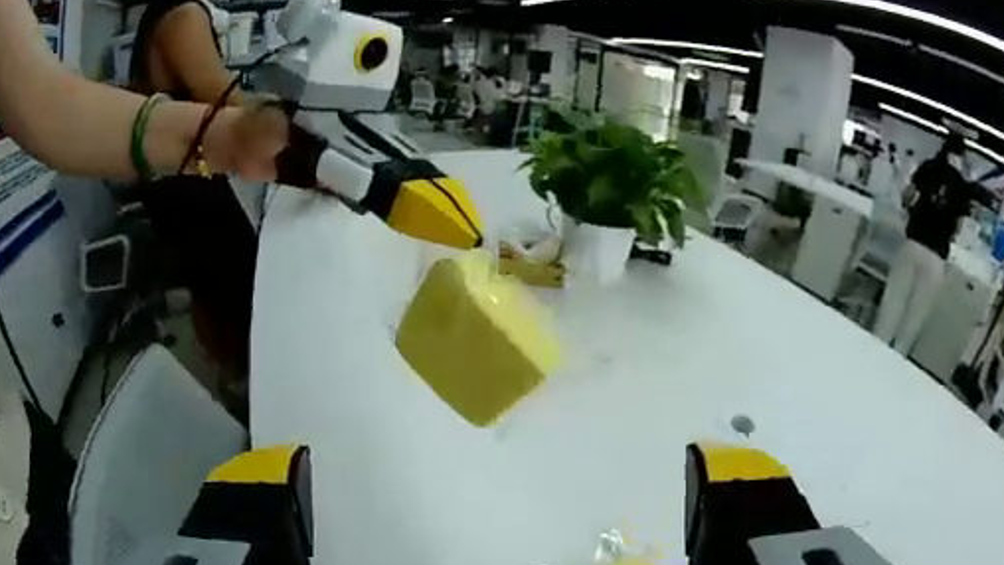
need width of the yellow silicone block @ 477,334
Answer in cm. I'd estimate 8.3 centimeters.
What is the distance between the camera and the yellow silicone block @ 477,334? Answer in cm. Maybe 22.0 centimeters.
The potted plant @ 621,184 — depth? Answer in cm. That's 71.2 centimeters.
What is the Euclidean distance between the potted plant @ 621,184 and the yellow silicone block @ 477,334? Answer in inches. I get 22.6 inches.
